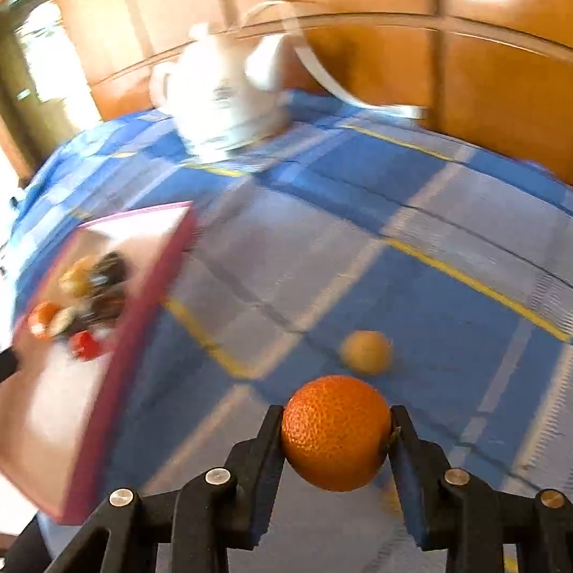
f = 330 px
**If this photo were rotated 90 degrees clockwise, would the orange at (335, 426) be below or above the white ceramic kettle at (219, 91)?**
Below.

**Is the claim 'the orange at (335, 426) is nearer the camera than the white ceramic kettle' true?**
Yes.

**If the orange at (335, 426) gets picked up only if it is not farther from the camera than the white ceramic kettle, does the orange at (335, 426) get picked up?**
Yes.

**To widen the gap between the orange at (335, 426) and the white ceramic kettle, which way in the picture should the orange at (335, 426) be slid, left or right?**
Right.

